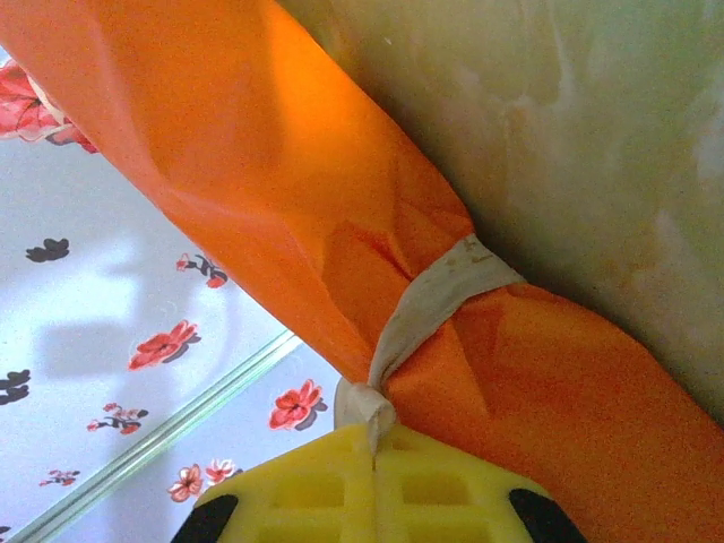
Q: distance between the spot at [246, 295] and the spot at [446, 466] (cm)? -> 72.2 cm
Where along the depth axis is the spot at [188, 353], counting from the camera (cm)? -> 76.1 cm
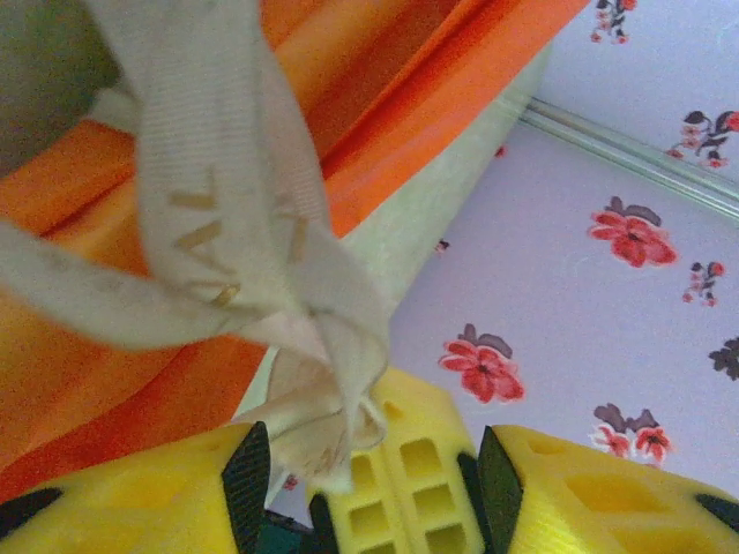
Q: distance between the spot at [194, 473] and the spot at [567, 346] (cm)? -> 59.6 cm
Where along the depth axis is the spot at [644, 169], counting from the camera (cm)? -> 61.9 cm
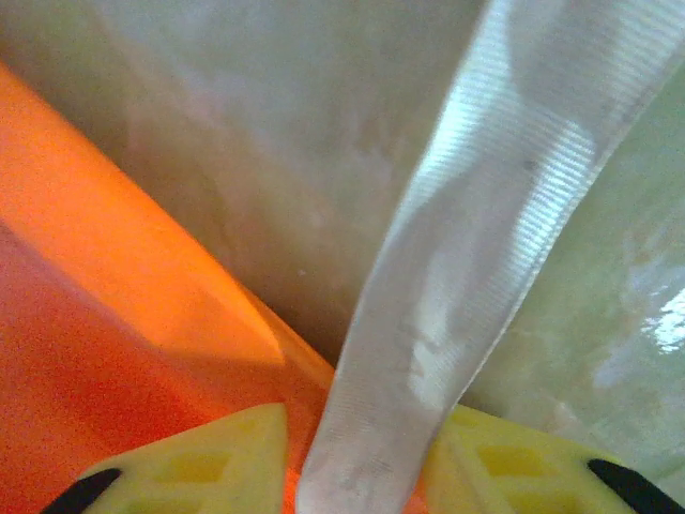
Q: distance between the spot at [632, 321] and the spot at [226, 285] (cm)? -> 8.1 cm
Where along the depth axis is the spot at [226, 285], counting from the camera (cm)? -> 9.1 cm
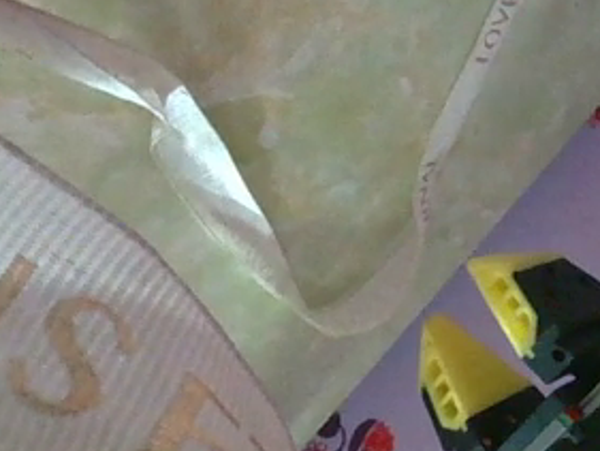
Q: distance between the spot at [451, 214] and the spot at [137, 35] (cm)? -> 27.7 cm
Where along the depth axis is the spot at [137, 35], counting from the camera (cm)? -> 25.0 cm
